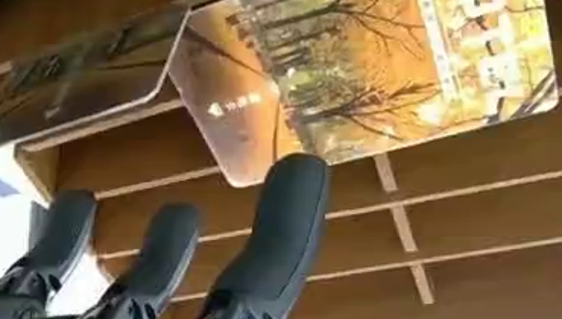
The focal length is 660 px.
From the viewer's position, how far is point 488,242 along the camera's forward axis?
0.737 ft

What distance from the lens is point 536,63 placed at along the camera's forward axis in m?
0.164

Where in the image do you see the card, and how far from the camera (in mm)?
(374, 44), 164 mm

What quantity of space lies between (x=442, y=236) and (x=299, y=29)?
10.0 centimetres

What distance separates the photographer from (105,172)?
0.212m

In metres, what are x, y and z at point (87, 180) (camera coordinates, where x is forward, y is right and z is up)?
(0.214, -0.065, -0.007)

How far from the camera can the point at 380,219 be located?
23.0 cm

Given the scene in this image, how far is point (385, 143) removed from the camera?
182 millimetres

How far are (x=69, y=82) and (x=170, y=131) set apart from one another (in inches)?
2.23

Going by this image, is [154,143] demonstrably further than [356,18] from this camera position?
Yes

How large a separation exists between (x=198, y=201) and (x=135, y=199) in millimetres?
27

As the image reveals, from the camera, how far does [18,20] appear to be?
18.5cm

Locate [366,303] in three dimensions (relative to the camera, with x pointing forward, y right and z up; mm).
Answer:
(264, 33, -57)

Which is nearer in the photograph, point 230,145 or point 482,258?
point 230,145

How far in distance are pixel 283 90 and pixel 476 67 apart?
4.7 cm

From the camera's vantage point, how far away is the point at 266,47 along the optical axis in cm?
16.7

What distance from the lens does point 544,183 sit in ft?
0.754

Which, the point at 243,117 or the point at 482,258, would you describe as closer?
the point at 243,117
